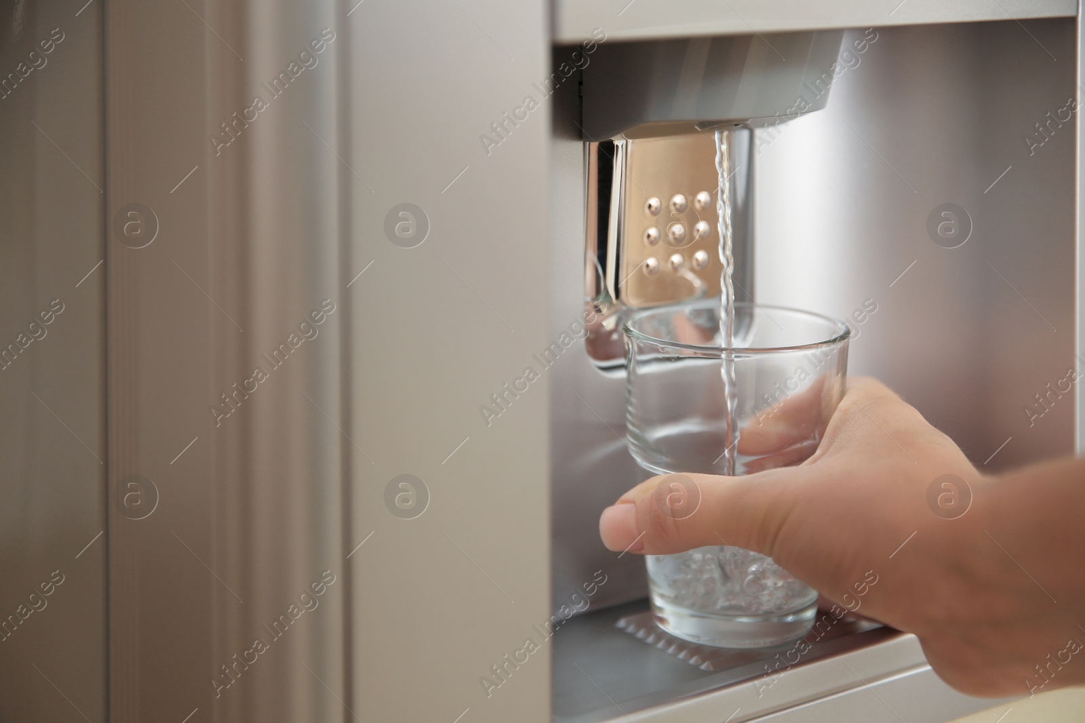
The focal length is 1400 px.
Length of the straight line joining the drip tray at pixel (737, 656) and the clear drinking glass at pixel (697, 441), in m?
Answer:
about 0.071m
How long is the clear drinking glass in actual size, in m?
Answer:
about 0.113m
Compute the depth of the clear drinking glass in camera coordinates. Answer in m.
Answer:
about 0.464m
